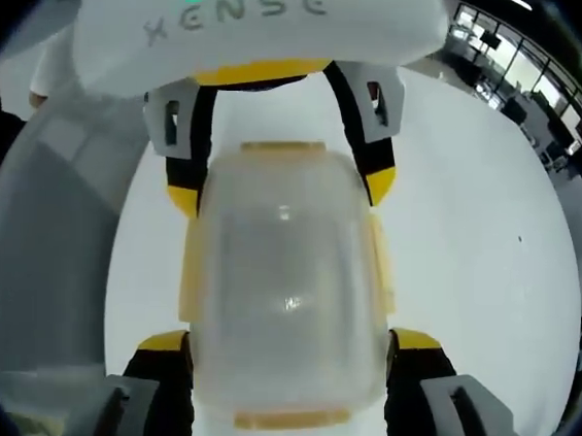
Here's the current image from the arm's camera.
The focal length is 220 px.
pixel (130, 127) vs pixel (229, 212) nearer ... pixel (229, 212)
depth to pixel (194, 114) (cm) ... 9.2
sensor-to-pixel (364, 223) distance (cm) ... 15.7
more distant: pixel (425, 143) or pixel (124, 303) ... pixel (425, 143)
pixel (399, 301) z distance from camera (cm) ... 17.4
